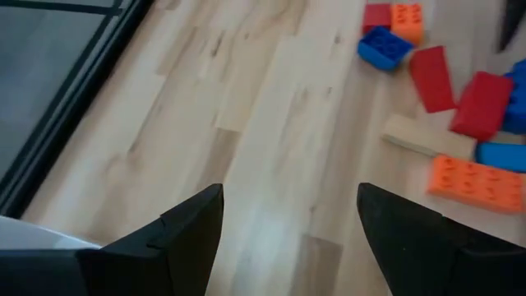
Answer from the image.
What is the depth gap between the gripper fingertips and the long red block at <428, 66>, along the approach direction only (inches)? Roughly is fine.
7 inches.

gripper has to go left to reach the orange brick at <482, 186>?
No.

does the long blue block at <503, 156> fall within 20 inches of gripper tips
Yes.

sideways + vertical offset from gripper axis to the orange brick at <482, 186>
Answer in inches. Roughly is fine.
To center the orange brick at <482, 186> on the tool axis, the gripper moves 7 inches right and 2 inches down.

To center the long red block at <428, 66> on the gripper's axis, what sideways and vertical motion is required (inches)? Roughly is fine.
6 inches right, then 2 inches up.

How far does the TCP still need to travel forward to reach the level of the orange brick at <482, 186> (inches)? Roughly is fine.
4 inches.

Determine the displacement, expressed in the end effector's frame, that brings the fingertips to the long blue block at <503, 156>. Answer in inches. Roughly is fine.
8 inches right, then 1 inch down, then 5 inches forward.

